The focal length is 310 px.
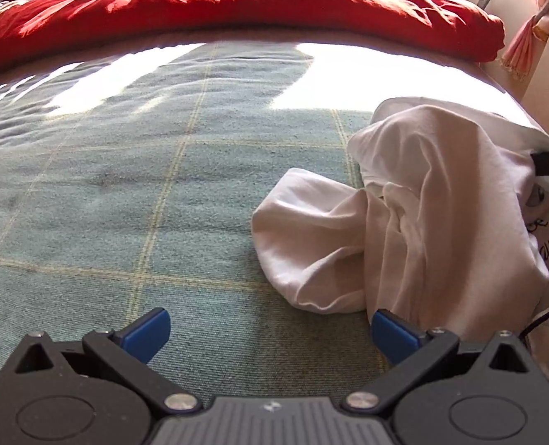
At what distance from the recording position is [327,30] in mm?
619

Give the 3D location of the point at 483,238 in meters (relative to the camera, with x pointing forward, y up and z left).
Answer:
(0.131, -0.007, -0.106)

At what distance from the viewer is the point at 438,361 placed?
0.071m

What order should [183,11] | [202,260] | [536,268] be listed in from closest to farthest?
1. [536,268]
2. [202,260]
3. [183,11]

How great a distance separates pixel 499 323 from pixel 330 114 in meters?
0.293

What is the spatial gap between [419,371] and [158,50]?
0.637 meters

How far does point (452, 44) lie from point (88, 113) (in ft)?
2.868

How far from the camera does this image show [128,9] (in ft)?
1.694

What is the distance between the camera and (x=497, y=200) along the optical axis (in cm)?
12.9

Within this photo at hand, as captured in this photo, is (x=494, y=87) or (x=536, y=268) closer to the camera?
(x=536, y=268)

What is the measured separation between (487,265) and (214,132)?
272mm

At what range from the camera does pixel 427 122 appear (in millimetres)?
155

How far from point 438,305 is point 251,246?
132 mm

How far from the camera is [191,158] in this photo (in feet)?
0.910

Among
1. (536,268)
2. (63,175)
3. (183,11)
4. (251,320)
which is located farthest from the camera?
(183,11)

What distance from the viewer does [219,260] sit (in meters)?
0.210

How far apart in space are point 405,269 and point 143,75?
0.464m

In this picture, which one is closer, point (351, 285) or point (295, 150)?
point (351, 285)

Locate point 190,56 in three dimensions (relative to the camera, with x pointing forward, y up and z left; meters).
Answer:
(0.475, 0.296, 0.146)

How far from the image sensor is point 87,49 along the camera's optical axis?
54.7 cm

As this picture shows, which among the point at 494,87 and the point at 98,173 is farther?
the point at 494,87

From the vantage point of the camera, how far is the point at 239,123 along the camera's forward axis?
31.9 cm

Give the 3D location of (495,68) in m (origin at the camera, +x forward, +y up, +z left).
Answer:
(1.590, 1.131, -1.579)
